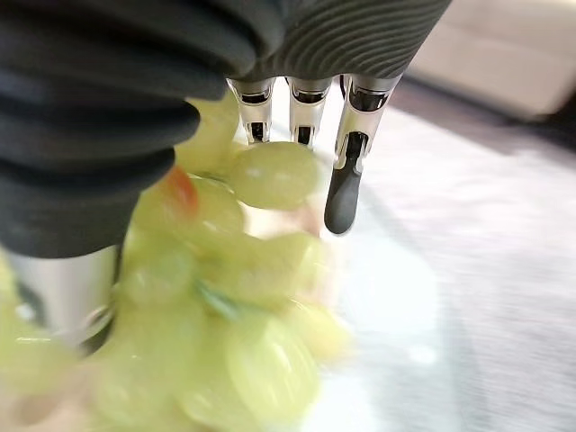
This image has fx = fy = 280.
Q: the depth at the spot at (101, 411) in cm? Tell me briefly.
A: Looks like 7.4 cm.
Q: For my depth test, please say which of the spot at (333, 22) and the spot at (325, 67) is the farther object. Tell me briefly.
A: The spot at (325, 67) lies farther out.
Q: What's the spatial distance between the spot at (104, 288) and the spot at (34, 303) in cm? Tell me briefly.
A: Straight line: 1.3 cm.
